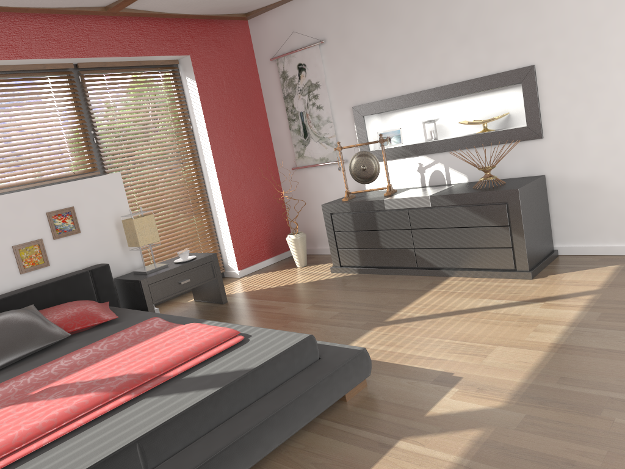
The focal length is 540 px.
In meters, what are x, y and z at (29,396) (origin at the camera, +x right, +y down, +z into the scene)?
(-1.19, 0.68, 2.28)

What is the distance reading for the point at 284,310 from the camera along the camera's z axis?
3.94 metres

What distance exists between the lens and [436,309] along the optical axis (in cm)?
336

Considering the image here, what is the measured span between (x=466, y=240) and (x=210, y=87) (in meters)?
2.76

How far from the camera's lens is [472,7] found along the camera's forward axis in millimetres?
3922

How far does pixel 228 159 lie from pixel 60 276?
1970 mm

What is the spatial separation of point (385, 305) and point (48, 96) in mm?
2987

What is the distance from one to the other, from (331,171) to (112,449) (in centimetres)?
374

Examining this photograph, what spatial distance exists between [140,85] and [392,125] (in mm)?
2247

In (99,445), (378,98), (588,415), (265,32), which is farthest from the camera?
(265,32)

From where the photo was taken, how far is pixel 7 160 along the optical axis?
391cm

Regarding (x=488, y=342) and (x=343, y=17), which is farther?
(x=343, y=17)

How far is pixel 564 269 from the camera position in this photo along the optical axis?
3642 mm

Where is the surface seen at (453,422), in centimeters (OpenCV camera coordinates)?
(55, 73, 211)

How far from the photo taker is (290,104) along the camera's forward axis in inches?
208

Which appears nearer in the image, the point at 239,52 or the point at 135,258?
the point at 135,258

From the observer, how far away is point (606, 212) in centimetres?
369

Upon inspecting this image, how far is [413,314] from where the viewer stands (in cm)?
336

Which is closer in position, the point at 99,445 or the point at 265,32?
the point at 99,445

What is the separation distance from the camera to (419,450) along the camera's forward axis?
198 centimetres

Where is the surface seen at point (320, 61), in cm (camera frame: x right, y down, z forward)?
(7, -157, 492)

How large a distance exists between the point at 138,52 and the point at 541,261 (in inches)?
140

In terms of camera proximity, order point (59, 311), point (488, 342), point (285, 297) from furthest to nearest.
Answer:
point (285, 297) > point (59, 311) > point (488, 342)
